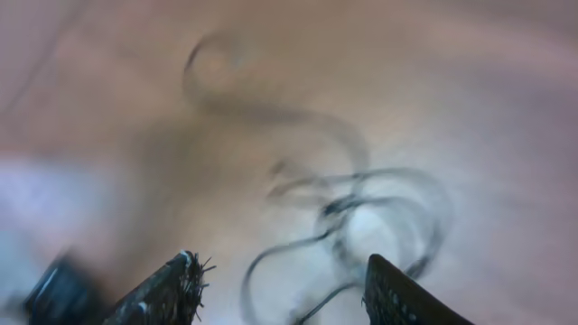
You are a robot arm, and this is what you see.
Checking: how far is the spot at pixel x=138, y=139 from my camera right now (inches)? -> 23.2 in
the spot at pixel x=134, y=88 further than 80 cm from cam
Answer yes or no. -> no
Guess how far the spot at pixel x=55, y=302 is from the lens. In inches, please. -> 18.8 in
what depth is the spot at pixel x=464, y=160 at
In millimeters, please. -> 434 mm
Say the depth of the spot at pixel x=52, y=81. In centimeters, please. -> 69.6 cm
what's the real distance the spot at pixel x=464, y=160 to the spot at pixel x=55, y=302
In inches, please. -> 27.1 in
